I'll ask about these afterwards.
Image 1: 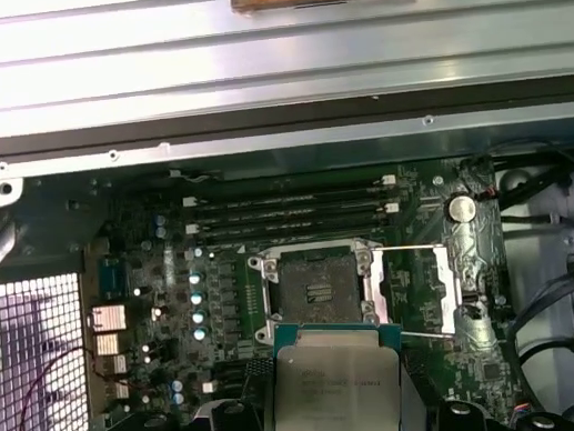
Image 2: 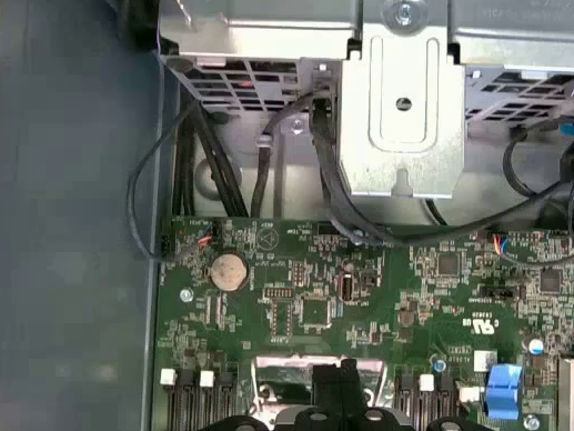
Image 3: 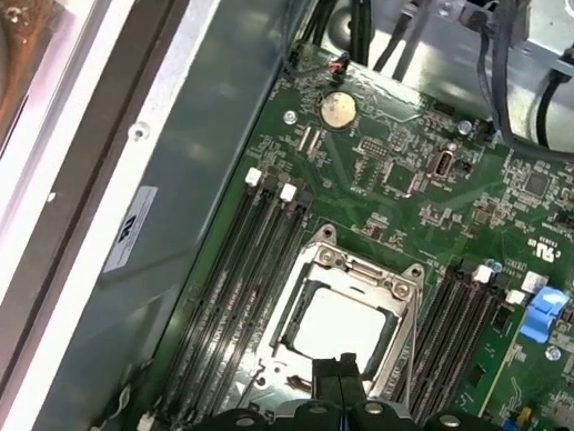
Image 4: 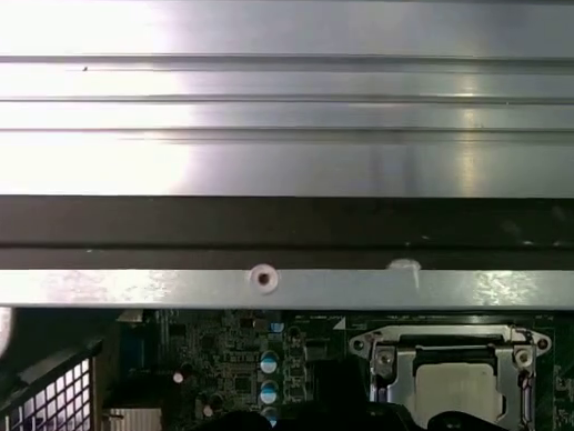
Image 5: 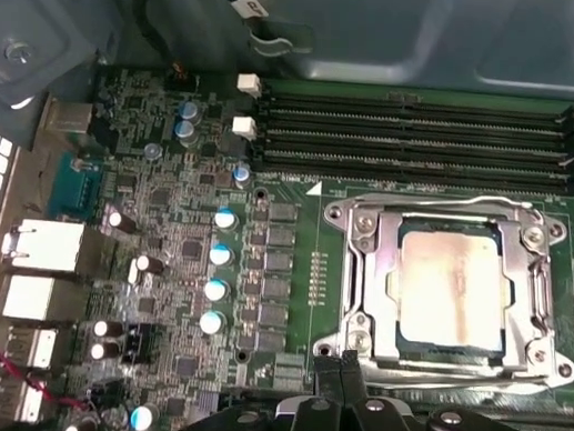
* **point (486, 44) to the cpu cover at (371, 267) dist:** 10 cm
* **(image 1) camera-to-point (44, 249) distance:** 25 cm
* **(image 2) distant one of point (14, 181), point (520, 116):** point (520, 116)
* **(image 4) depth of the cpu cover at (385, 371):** 22 cm
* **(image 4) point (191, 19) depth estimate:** 24 cm
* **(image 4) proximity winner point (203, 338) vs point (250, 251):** point (250, 251)
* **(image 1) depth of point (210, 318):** 34 cm
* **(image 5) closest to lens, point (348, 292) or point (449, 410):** point (449, 410)
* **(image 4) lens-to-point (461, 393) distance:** 21 cm
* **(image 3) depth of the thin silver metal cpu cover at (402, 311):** 25 cm
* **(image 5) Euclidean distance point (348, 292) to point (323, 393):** 5 cm
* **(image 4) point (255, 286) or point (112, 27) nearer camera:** point (255, 286)
